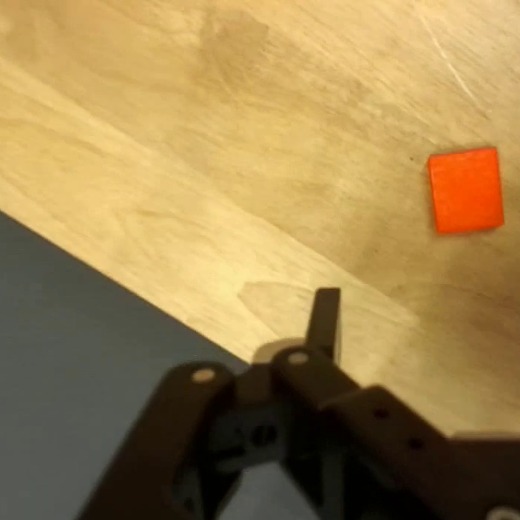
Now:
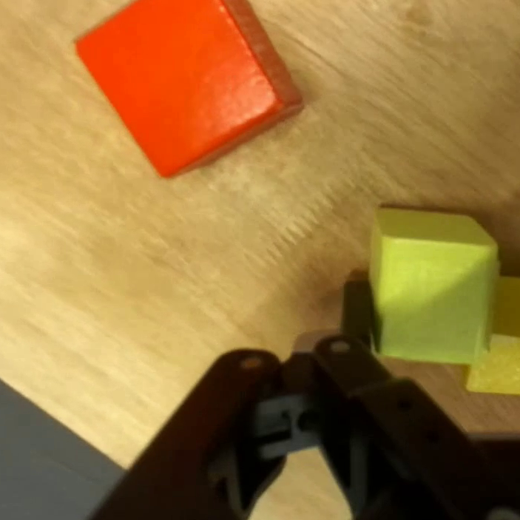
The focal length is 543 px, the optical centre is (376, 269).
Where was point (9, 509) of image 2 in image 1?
out of view
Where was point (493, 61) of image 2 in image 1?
out of view
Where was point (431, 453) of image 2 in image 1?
on the gripper
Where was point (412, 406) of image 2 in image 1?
on the gripper
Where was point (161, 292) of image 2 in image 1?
out of view
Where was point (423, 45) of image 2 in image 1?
out of view
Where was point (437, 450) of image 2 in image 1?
on the gripper
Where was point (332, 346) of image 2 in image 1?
on the gripper
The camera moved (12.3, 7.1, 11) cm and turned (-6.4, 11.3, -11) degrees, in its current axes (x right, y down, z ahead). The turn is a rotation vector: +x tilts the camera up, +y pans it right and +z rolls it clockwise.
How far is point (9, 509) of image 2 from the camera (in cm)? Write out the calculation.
Same point in image 1: out of view, so can't triangulate
Estimated depth ~ 21.0 cm
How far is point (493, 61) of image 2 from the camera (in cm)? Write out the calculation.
Same point in image 1: out of view, so can't triangulate
Estimated depth ~ 15.0 cm
